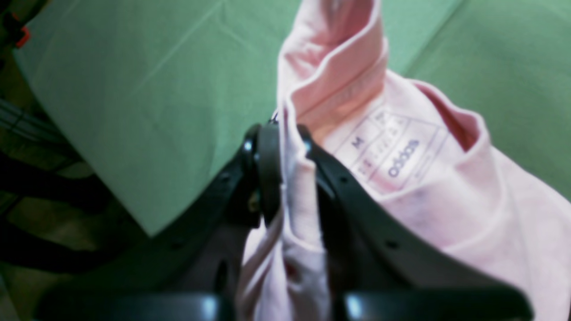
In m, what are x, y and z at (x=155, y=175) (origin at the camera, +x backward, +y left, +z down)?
(-0.247, 0.132, 0.015)

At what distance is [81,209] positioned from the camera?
3.875 feet

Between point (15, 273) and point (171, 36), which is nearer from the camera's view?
point (171, 36)

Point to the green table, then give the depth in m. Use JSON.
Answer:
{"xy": [134, 89], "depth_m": 0.291}

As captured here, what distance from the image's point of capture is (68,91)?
0.312 metres

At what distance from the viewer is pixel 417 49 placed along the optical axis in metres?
0.231

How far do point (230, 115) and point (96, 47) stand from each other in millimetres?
236

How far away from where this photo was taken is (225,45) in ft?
0.913

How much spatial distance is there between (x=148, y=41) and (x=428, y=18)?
322 millimetres

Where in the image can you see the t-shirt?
[402, 178]

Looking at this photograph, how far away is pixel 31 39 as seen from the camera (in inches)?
14.23

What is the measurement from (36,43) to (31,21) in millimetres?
55

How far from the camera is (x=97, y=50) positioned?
32.2cm

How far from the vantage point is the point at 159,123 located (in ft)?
0.883

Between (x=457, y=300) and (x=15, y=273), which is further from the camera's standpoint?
(x=15, y=273)

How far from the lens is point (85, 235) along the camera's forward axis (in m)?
1.189

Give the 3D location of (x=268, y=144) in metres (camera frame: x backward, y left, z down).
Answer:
(-0.099, 0.007, -0.007)

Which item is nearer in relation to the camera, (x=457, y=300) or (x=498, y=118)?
(x=457, y=300)

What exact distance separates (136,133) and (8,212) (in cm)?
176.7
